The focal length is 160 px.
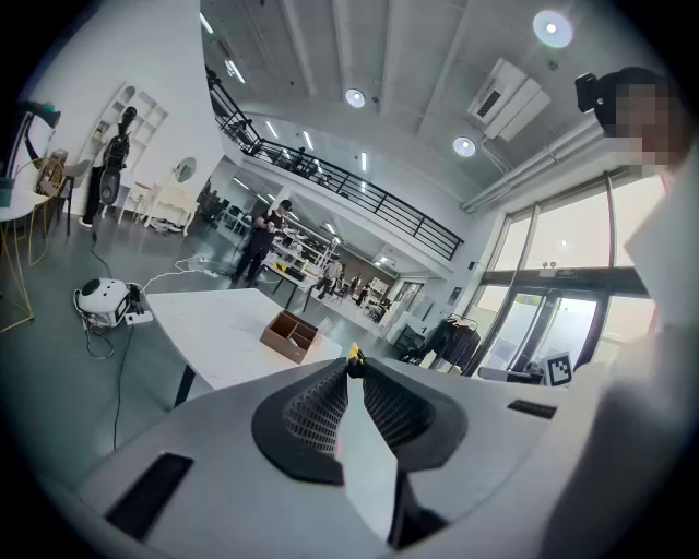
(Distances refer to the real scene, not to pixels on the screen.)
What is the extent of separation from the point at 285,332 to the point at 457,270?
4541mm

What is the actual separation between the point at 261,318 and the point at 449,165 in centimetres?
594.2

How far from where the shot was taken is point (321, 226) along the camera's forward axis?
6.095 m

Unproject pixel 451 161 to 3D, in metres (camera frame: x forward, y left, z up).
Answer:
(3.872, -2.970, 3.497)

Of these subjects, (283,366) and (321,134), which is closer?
(283,366)

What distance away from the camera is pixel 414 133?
382.4 cm

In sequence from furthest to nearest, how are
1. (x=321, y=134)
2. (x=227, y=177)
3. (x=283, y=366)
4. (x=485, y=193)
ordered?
(x=321, y=134) → (x=227, y=177) → (x=485, y=193) → (x=283, y=366)

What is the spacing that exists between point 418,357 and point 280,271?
10.749ft

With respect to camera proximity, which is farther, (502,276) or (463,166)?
(463,166)

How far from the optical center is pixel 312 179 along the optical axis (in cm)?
487.0

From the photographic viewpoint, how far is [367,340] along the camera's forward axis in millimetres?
3844

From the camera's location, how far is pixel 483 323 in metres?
2.681

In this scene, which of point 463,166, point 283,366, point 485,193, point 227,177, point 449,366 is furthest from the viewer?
point 227,177

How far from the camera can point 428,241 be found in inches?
174.73

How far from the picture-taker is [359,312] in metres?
5.444

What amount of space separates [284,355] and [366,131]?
6.438 metres

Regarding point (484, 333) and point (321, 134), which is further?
point (321, 134)

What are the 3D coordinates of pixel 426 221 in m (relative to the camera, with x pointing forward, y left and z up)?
(4.419, -2.164, 1.658)

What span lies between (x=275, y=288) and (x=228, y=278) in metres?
0.890

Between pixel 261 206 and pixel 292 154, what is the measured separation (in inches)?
83.20

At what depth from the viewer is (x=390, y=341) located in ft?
14.351

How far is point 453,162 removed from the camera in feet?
12.675

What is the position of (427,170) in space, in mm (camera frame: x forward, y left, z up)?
(4437, -2400, 3409)
